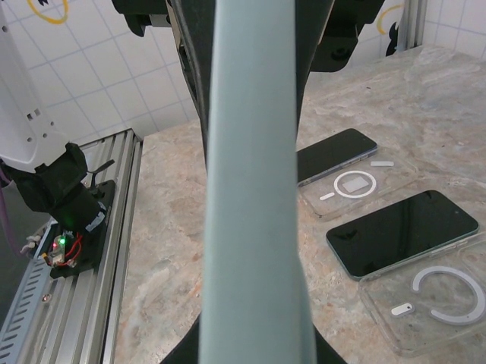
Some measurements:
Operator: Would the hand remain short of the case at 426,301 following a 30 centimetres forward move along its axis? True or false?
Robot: false
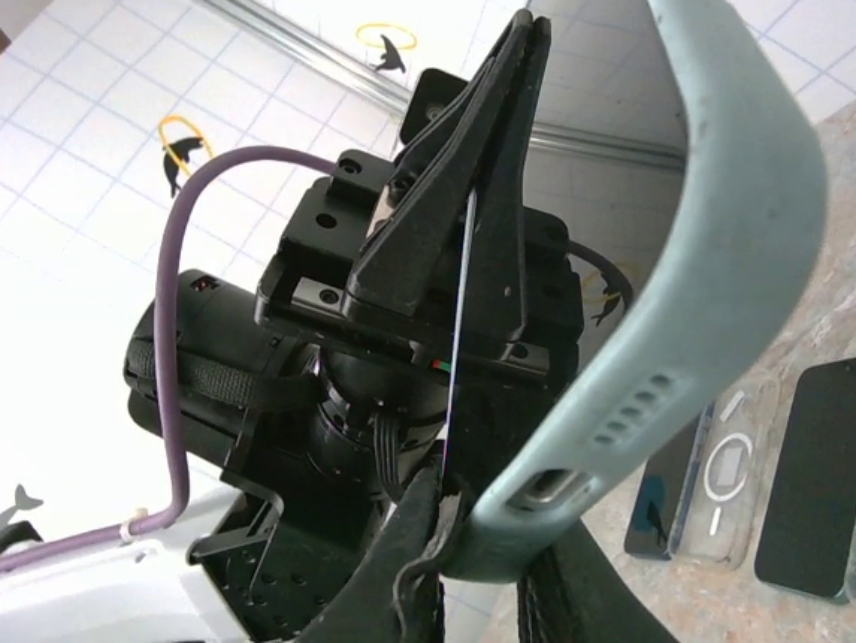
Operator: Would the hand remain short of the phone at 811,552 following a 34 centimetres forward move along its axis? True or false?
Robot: false
